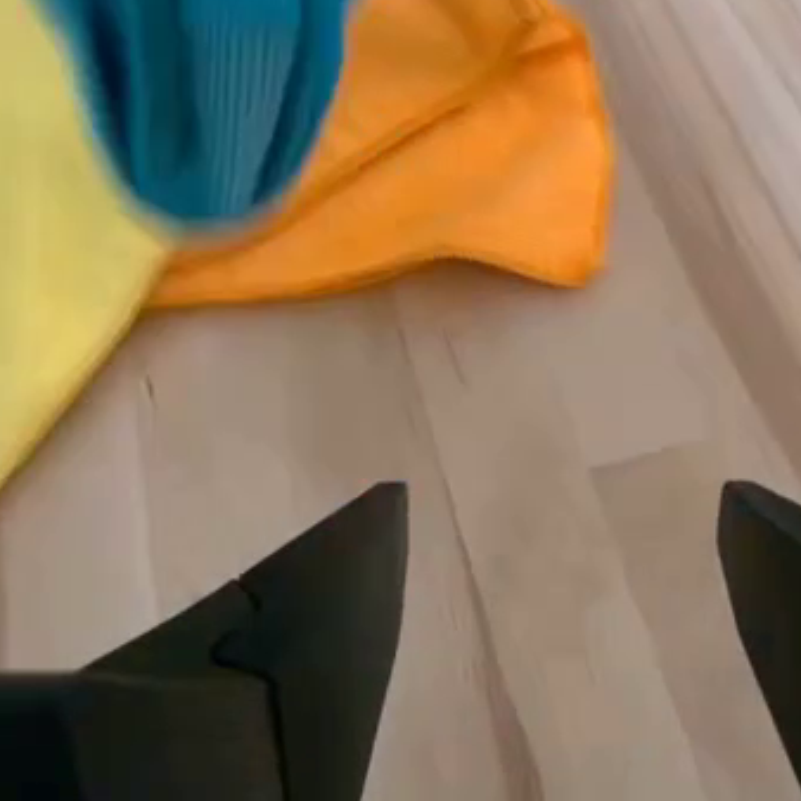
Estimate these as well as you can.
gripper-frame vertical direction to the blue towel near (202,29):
Up.
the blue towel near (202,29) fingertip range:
4.3 inches.
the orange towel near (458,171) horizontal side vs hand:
Left.
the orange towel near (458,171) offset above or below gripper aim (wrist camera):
1.0 inches up.
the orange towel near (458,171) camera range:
11.9 inches.
